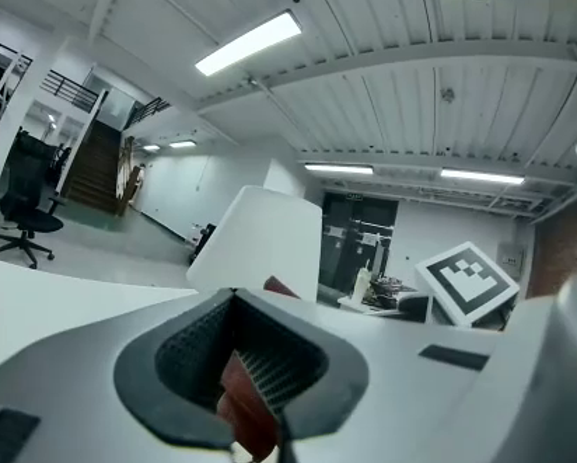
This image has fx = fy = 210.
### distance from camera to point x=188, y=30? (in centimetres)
about 145.9 centimetres

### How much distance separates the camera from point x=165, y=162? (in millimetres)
about 4763 millimetres

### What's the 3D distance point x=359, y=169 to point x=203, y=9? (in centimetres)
about 296.5 centimetres

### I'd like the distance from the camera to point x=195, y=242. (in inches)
about 148.3 inches

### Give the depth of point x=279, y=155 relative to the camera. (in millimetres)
about 3684 millimetres

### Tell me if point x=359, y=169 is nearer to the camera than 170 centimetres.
no

